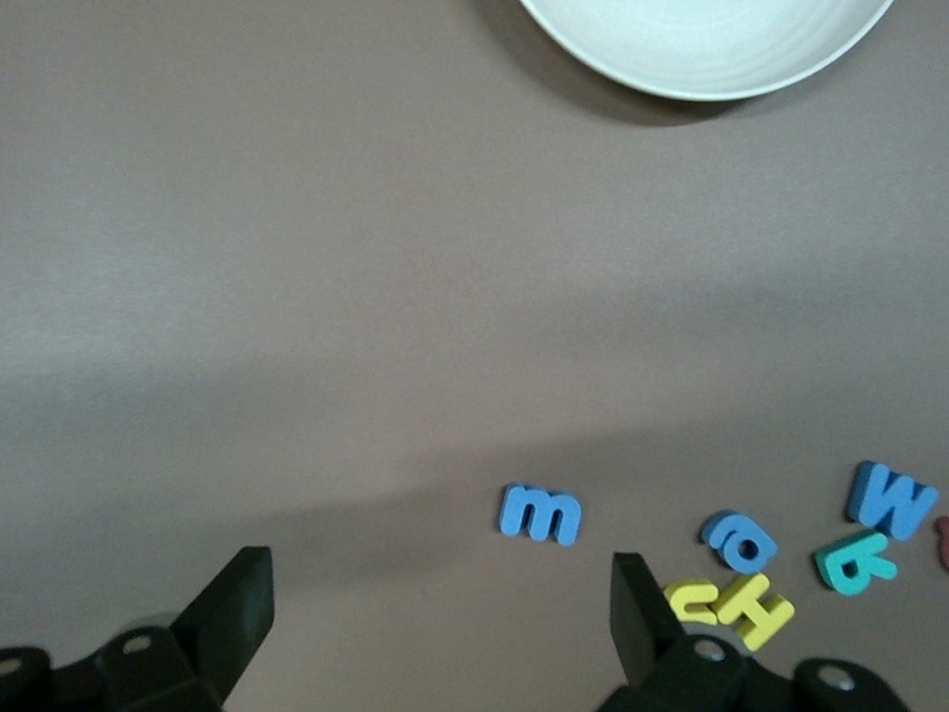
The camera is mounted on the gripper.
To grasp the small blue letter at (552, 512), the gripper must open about 1.0 in.
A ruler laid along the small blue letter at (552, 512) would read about 1.5 in.
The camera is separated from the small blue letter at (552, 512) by 10.6 in.
